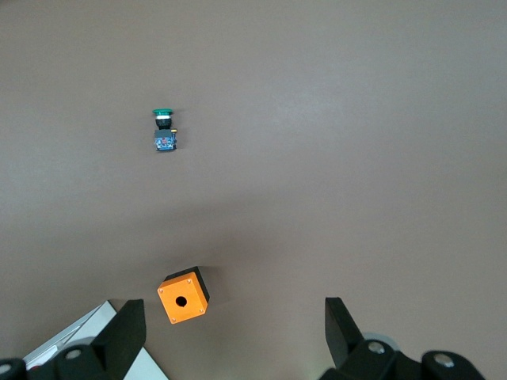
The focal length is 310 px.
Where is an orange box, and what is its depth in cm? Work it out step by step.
Location: (183, 295)
Endpoints: (176, 276), (190, 318)
Size in the image = √((190 - 176)² + (318 - 276)²) = 44 px
Physical size ≈ 8.6 cm
Distance = focal length × physical size / size in the image = 310 × 8.6 / 44 = 60.6 cm
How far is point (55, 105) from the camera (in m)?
0.60
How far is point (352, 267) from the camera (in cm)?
64.7
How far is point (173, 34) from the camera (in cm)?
58.2
